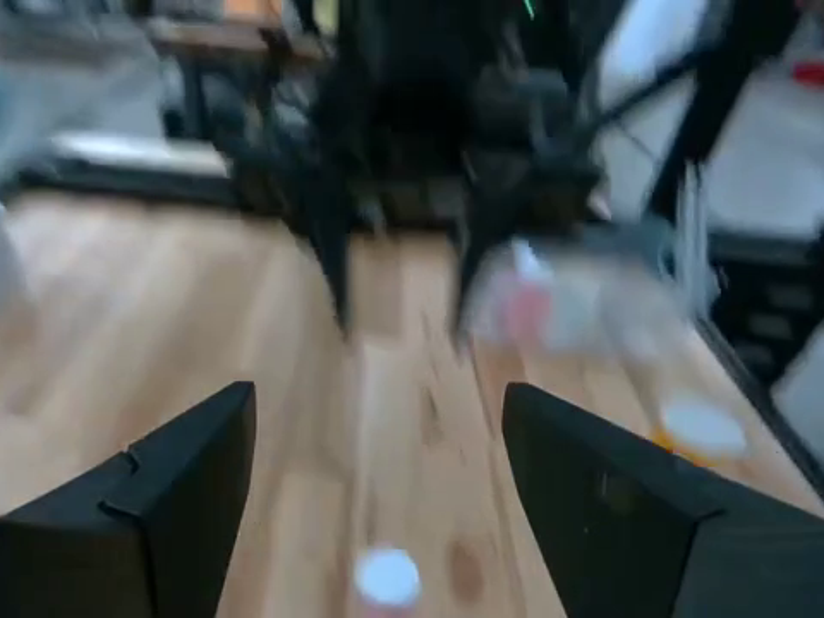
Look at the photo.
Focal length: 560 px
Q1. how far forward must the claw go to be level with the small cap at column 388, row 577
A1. 5.8 in

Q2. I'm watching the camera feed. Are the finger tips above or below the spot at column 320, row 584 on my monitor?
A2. above

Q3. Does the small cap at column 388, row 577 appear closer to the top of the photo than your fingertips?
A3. no

